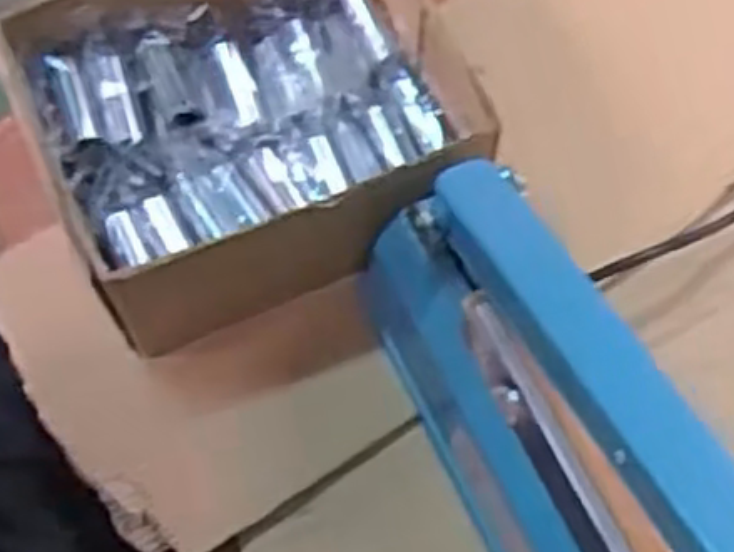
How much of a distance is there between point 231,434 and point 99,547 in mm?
78

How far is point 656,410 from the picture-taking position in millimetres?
371

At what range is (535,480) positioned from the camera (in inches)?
17.99

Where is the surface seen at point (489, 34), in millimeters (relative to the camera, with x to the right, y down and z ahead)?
(67, -131, 606)

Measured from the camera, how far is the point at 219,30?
572 millimetres

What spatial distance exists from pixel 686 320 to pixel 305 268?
7.56 inches

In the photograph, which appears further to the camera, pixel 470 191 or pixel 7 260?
pixel 7 260

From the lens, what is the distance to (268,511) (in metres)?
0.50

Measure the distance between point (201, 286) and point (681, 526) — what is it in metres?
0.24

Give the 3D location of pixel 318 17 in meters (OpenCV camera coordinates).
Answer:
(-0.023, -0.131, 0.581)

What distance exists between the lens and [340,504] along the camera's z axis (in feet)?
1.69

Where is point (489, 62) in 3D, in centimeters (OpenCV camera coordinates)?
(6.7, -11.4, 60.0)

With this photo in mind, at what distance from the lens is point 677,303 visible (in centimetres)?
54.7

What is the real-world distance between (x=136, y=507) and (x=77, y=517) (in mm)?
34

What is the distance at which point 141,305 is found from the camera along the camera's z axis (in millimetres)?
495

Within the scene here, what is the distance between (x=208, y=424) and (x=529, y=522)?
0.516 feet

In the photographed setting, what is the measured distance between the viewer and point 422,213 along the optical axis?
448mm

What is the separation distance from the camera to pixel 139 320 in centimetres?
51.0

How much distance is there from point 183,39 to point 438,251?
0.18 metres
